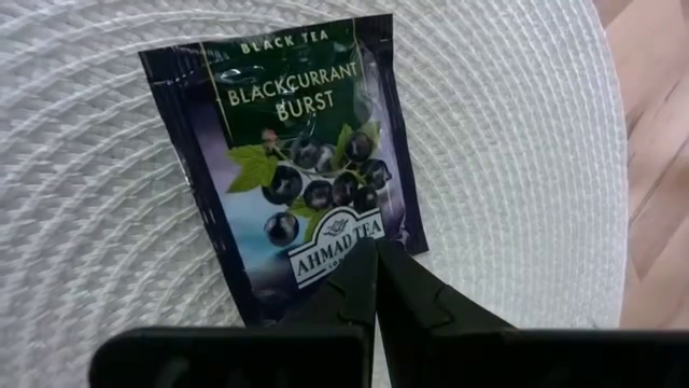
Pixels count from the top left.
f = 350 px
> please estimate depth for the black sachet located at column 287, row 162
Roughly 8.3cm.
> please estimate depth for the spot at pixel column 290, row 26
Roughly 7.9cm.
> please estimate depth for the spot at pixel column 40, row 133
Roughly 6.5cm.
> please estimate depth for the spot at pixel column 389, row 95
Roughly 9.1cm.
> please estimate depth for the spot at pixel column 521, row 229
Roughly 12.0cm.
